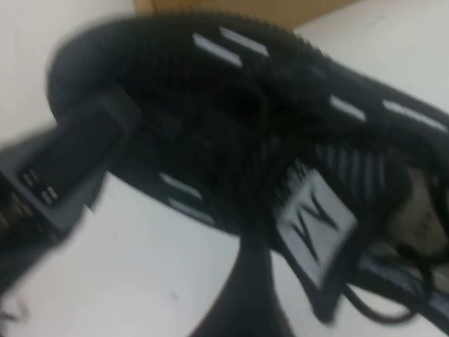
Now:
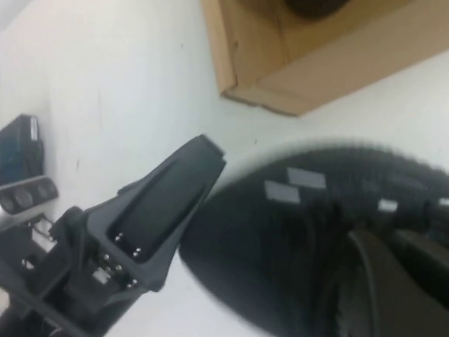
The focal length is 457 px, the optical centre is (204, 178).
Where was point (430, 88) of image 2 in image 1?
[341, 40]
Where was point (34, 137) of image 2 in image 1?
out of view
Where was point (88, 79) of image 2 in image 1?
[3, 13]
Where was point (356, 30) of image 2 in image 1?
out of view
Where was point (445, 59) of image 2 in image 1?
[357, 12]
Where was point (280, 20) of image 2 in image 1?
out of view
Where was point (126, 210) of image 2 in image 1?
moved
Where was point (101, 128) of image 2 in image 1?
[17, 67]
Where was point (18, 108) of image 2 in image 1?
out of view
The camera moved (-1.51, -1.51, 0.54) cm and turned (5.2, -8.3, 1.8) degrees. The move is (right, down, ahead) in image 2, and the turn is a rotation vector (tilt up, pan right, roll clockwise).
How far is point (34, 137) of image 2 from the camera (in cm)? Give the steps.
Match in image 1: out of view, so can't triangulate
Estimated depth ≈ 86.1 cm
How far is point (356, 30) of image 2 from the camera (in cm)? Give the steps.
Match in image 1: out of view, so can't triangulate
Estimated depth ≈ 32.0 cm
